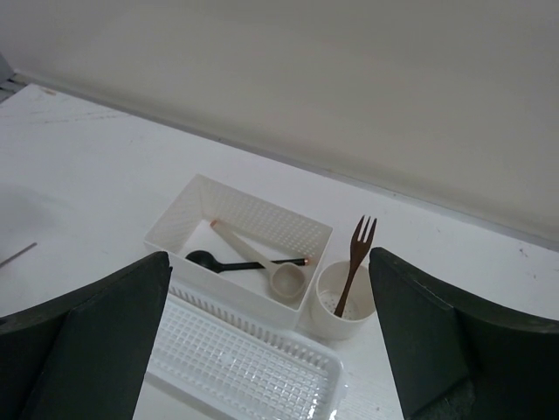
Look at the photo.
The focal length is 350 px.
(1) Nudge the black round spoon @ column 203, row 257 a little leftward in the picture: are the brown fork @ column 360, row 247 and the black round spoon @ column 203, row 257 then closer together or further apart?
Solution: further apart
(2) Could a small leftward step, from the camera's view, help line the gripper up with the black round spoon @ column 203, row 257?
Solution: yes
